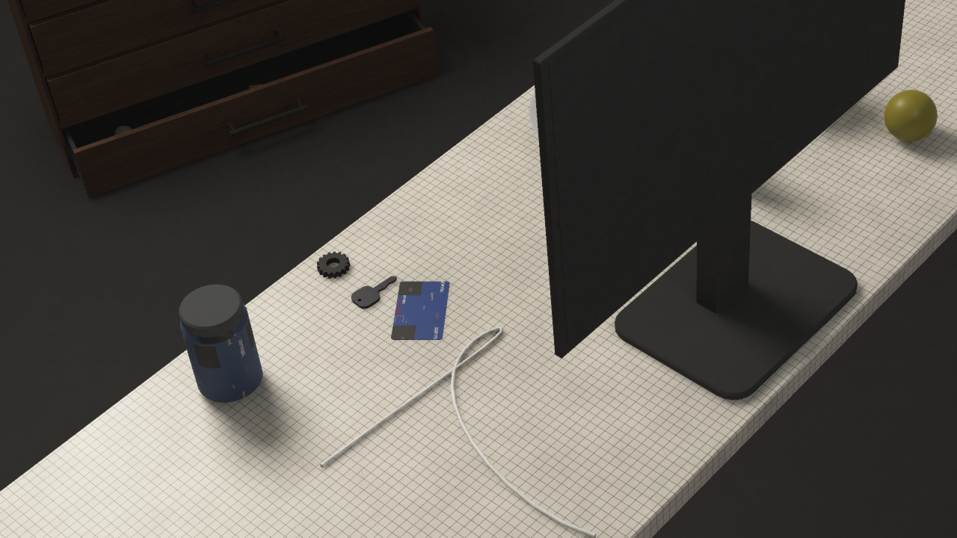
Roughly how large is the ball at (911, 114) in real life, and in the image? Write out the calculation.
Physical size: about 5.7 cm
Opposite edges: (886, 127), (934, 103)
Size in pixels = sqrt((934 - 886)^2 + (127 - 103)^2) = 54 px
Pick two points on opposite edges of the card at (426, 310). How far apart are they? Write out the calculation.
Physical size: about 5.4 cm
Opposite edges: (395, 307), (445, 313)
Size in pixels = sqrt((445 - 395)^2 + (313 - 307)^2) = 50 px
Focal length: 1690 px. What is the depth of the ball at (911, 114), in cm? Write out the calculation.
Distance = focal length * physical size / size in pixels = 1690 * 5.7 / 54 = 178.4 cm
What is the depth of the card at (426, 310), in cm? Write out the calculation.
Distance = focal length * physical size / size in pixels = 1690 * 5.4 / 50 = 182.5 cm
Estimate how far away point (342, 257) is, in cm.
184.6
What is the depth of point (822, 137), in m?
1.935
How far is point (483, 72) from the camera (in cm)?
354.3
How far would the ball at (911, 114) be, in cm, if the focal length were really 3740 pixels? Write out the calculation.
Distance = focal length * physical size / size in pixels = 3740 * 5.7 / 54 = 394.8 cm
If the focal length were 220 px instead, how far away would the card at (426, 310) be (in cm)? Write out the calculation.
Distance = focal length * physical size / size in pixels = 220 * 5.4 / 50 = 23.8 cm
